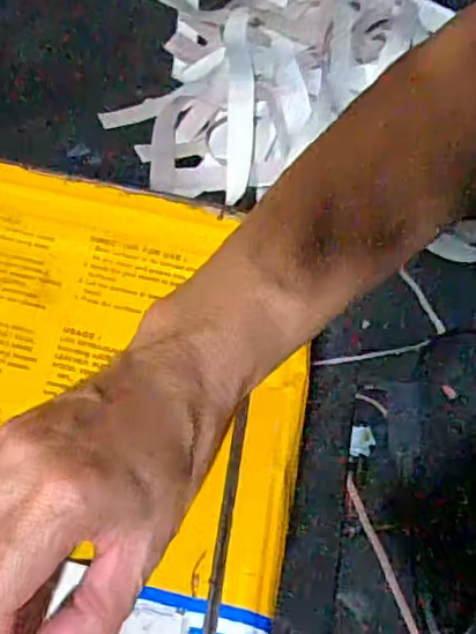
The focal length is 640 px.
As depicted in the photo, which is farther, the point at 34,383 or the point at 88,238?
the point at 88,238

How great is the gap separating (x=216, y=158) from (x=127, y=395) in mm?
526

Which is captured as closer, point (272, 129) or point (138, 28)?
point (272, 129)

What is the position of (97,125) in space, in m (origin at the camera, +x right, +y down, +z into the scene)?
(-0.165, -0.221, 0.738)

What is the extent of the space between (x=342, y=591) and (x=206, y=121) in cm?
50.1

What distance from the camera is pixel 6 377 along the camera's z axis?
0.295m

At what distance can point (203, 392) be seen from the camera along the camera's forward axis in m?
0.256

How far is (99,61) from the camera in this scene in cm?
79.0

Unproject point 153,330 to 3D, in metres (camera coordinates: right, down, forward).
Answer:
(-0.037, 0.006, 0.273)

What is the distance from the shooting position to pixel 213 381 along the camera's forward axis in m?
0.261

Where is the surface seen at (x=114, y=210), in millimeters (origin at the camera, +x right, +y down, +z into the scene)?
(-68, -57, 344)

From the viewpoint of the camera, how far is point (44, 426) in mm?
217

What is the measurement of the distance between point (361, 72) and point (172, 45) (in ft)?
0.788

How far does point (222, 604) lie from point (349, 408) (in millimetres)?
352

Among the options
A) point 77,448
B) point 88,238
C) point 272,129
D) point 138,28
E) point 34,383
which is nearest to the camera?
point 77,448

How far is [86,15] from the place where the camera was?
81.3 cm

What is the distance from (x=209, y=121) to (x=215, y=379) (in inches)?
20.93

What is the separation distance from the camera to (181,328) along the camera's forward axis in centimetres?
27.0

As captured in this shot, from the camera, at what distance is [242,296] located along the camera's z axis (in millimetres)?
277

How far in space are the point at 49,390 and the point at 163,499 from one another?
9.7 cm

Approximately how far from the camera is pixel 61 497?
0.199m

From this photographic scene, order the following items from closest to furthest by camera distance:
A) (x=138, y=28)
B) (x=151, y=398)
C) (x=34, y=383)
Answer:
(x=151, y=398)
(x=34, y=383)
(x=138, y=28)

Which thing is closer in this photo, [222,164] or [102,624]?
[102,624]
